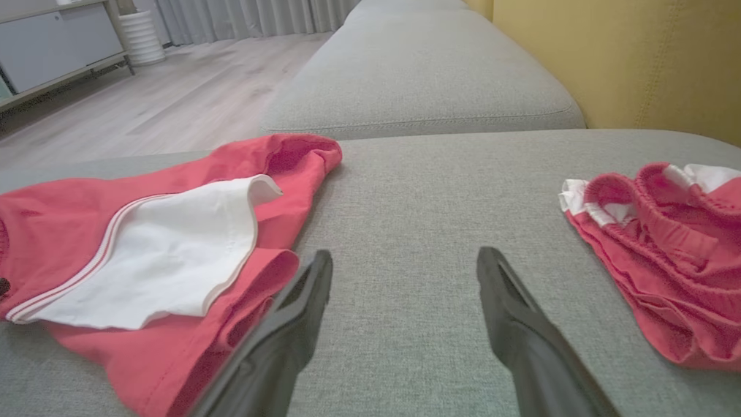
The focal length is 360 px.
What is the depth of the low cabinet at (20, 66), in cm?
172.6
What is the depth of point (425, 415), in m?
0.158
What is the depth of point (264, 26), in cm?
340.5
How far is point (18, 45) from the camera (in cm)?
174.9
